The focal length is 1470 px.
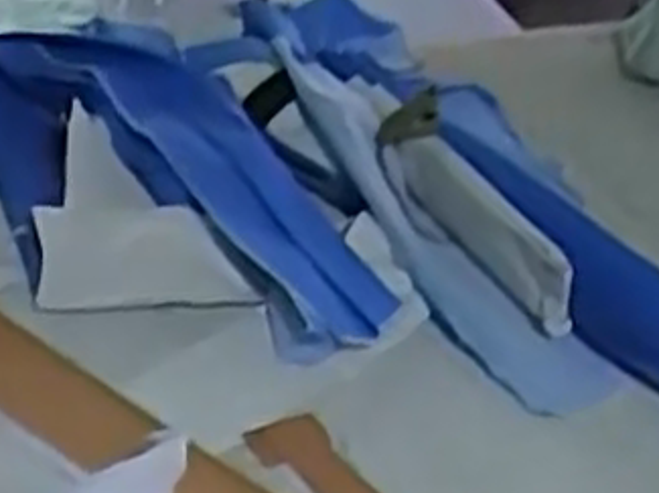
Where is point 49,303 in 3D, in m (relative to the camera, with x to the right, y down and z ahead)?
(-0.154, 0.031, 0.801)

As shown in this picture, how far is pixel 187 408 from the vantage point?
0.788 m

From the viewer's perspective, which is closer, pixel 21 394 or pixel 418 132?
pixel 21 394

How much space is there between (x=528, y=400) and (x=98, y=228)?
0.845ft

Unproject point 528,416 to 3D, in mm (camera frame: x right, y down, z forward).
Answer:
(105, 90, 776)

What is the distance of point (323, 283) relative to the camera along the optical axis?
0.819 m

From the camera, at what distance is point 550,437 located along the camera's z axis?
0.765m

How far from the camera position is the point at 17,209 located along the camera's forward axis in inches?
35.17

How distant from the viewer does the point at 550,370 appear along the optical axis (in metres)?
0.809

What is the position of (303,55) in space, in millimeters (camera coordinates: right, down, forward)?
(-18, -130, 1008)

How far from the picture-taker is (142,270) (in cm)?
81.7

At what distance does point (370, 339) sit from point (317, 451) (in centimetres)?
8.9

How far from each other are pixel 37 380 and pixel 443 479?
223 mm

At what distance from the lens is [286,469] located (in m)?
0.710

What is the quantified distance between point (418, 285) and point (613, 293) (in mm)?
110

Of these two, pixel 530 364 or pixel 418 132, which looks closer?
pixel 530 364

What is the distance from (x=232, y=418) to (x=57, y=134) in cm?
23.4

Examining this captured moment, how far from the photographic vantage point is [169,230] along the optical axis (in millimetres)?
835

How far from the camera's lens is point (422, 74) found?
1.089 meters

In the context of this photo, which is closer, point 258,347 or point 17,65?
point 258,347

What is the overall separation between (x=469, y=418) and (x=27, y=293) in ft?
0.819
